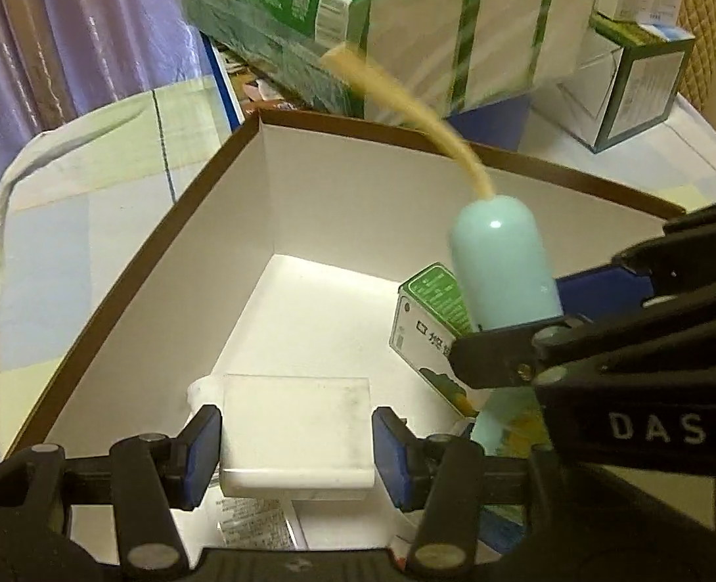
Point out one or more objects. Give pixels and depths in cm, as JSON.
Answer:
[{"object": "blue handle", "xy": [500, 268], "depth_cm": 14.4}, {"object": "open brown-rimmed box", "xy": [153, 247], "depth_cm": 18.5}, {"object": "green-edged carton", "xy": [638, 76], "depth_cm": 39.2}, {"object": "light cloth", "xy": [80, 175], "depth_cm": 38.3}, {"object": "flat white block", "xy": [295, 431], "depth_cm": 14.6}]

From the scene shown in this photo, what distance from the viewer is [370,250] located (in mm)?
309

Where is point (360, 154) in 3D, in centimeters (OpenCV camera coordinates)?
(0.2, -7.3, 25.5)

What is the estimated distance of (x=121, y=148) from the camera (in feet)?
1.335

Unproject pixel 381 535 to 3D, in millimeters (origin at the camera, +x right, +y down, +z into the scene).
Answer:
(15, 121, 222)

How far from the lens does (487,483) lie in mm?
91

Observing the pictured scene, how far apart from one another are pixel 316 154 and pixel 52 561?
24.2 cm

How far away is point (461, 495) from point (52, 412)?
136mm

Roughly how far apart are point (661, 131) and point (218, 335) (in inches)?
21.83

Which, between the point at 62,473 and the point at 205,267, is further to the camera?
the point at 205,267

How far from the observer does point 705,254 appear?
0.127 metres

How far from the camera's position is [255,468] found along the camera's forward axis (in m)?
0.137

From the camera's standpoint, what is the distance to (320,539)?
219 mm

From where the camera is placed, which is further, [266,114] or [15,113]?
[15,113]

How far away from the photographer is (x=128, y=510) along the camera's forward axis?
67mm

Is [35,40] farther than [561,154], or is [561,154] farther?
[35,40]

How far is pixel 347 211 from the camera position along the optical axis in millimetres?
289
